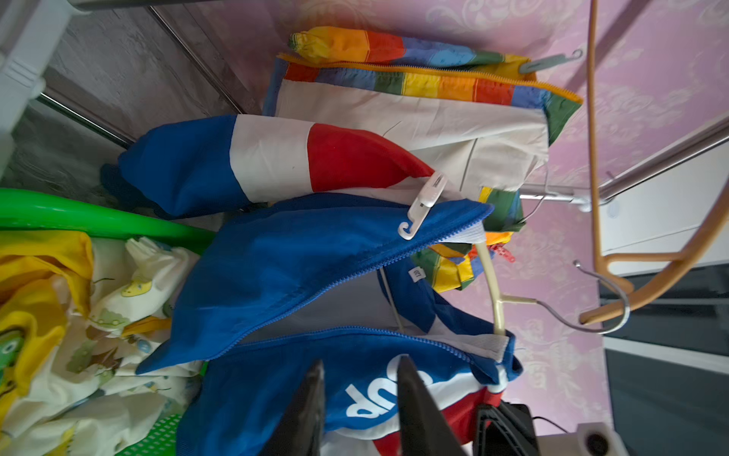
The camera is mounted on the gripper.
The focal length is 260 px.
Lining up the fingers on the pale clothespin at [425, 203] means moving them 50 mm to the right and 10 mm up.
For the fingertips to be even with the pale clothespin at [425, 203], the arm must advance 125 mm.
